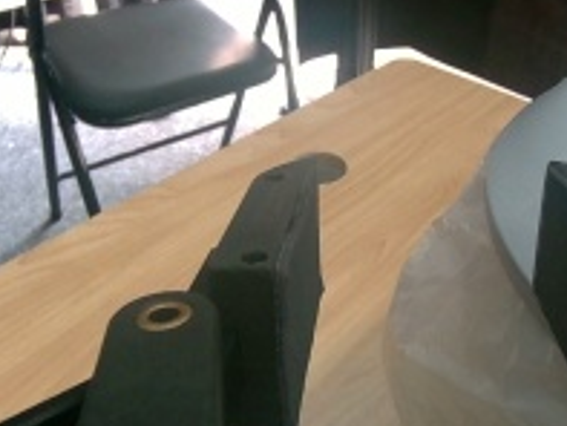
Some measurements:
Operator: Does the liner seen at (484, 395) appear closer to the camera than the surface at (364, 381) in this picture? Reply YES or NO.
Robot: YES.
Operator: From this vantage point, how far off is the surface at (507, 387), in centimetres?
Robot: Around 11.4 centimetres.
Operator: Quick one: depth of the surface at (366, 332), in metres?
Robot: Depth: 0.411 metres.
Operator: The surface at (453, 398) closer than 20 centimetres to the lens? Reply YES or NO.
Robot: YES.
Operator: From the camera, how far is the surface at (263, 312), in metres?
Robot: About 0.078 metres.
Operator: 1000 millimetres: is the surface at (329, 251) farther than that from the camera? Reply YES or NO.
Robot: NO.
